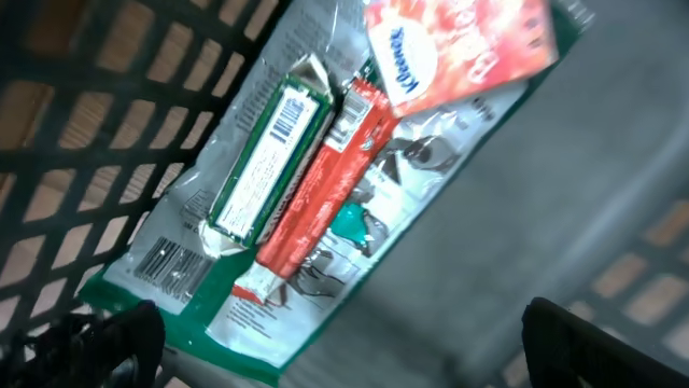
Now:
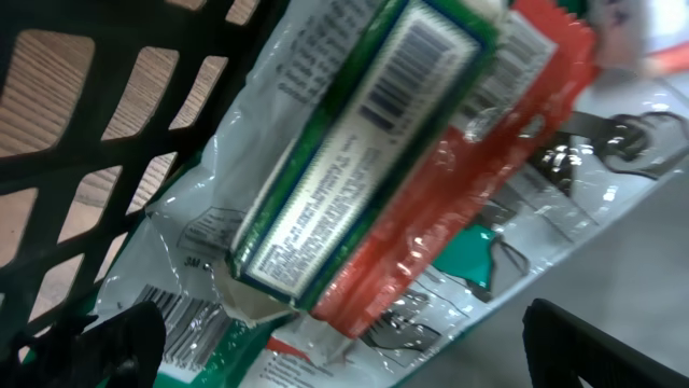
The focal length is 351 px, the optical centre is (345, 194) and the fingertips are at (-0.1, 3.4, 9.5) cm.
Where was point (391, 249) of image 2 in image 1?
[302, 217]
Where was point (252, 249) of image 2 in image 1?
[219, 208]
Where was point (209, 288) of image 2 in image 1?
[196, 243]
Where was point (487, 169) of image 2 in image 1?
[348, 167]
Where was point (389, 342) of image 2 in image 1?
[311, 289]
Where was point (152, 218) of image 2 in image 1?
[167, 195]
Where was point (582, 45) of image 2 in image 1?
[387, 107]
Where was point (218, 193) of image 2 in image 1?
[203, 181]
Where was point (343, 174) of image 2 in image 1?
[264, 165]
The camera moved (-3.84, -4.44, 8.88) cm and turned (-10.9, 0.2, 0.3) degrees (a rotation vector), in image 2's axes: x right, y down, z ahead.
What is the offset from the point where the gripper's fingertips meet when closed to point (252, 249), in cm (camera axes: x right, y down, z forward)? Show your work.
In image 1: (219, 208)
Lens distortion: small
Corrected for the turn = (219, 208) rotated by (10.9, -0.2, -0.3) degrees = (216, 141)
Shift in y = 141 - 249 = -108 px
Pixels from centre = 141 - 194 = -53 px
Depth = (focal length · move down - pixels from centre · move ahead) / shift = (351 · (-4.44) - (-53) · 8.88) / (-108) = (-1558.44 - (-470.64)) / (-108) = -1087.8 / (-108) = 10.1 cm
Right of the camera = (x - centre x) · depth / focal length = (252 - 345) · 10.1 / 351 = -2.7 cm
Down from the camera = (y - centre y) · depth / focal length = (249 - 194) · 10.1 / 351 = 1.6 cm
From the fingertips = (right, down, depth) - fingertips = (-2.7, 1.6, 10.1) - (-0.1, 3.4, 9.5) = (-2.6, -1.8, 0.6) cm
Between the fingers? maybe
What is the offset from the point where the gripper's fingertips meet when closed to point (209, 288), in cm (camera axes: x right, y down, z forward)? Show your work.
In image 1: (196, 243)
Lens distortion: small
Corrected for the turn = (196, 243) rotated by (10.9, -0.2, -0.3) degrees = (196, 177)
Shift in y = 177 - 288 = -111 px
Pixels from centre = 177 - 194 = -17 px
Depth = (focal length · move down - pixels from centre · move ahead) / shift = (351 · (-4.44) - (-17) · 8.88) / (-111) = (-1558.44 - (-150.96)) / (-111) = -1407.48 / (-111) = 12.7 cm
Right of the camera = (x - centre x) · depth / focal length = (209 - 345) · 12.7 / 351 = -4.9 cm
Down from the camera = (y - centre y) · depth / focal length = (288 - 194) · 12.7 / 351 = 3.4 cm
From the fingertips = (right, down, depth) - fingertips = (-4.9, 3.4, 12.7) - (-0.1, 3.4, 9.5) = (-4.8, 0.0, 3.2) cm
Between the fingers? no
